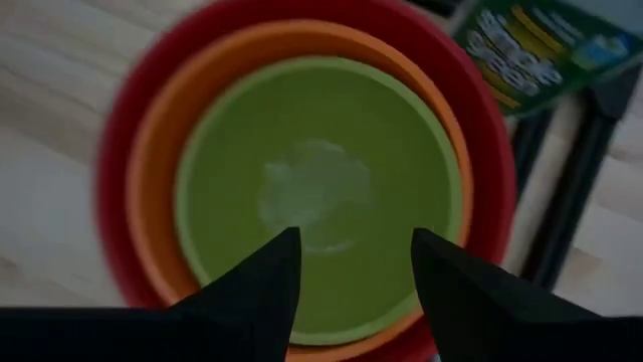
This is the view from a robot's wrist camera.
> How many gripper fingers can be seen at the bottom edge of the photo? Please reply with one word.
Two
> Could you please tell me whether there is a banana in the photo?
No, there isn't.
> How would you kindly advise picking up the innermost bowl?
Grip it gently by the rim and lift it straight up so the bowls around it stay in place.
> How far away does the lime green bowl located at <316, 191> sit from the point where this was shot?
~27 centimetres.
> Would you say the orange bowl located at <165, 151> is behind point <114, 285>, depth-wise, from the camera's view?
No.
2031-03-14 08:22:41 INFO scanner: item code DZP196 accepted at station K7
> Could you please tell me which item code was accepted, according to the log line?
DZP196
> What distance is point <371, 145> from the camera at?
~25 centimetres.
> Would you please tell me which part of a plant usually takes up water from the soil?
The roots
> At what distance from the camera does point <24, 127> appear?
~31 centimetres.
